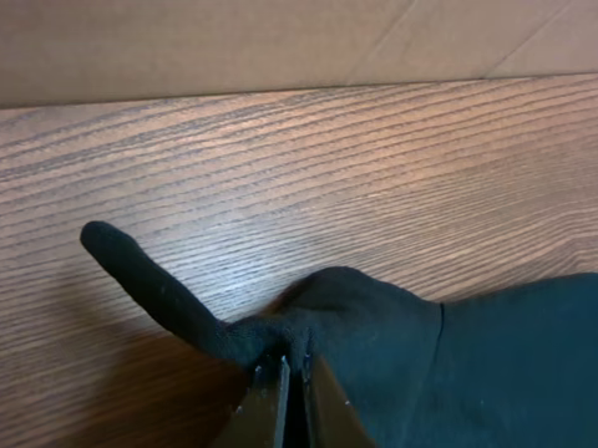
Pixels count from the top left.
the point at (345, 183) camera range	0.271 meters
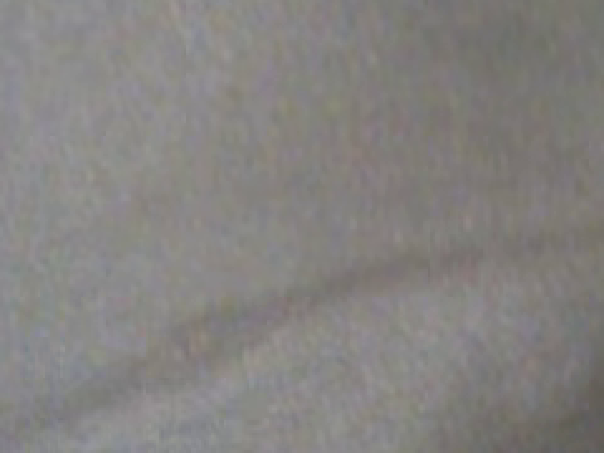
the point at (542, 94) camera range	0.167 meters
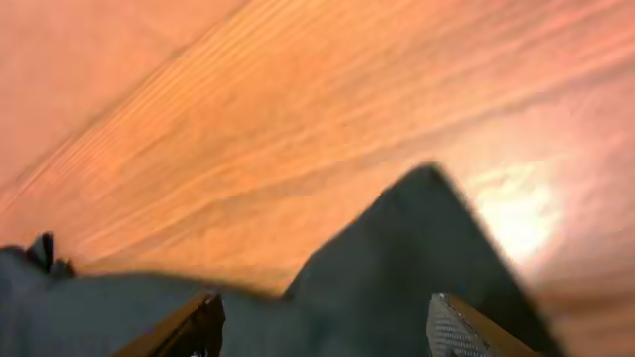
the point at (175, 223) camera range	0.277 meters
